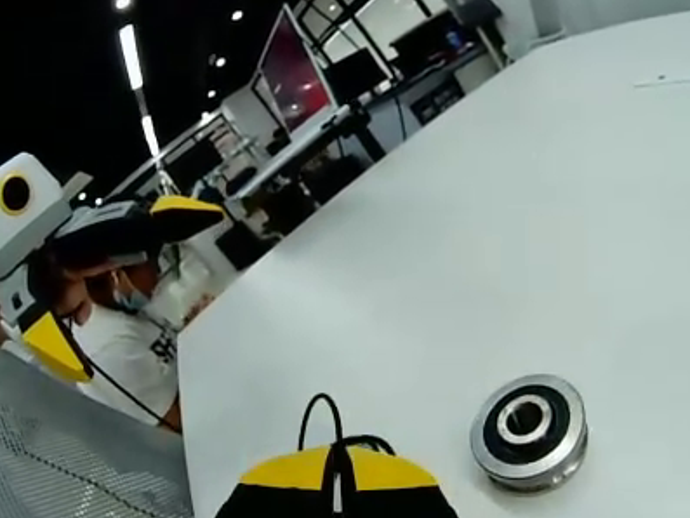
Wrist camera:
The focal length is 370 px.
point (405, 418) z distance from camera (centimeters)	16.2
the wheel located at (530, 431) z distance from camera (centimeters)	10.3
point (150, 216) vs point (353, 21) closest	point (150, 216)
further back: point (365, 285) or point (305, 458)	point (365, 285)
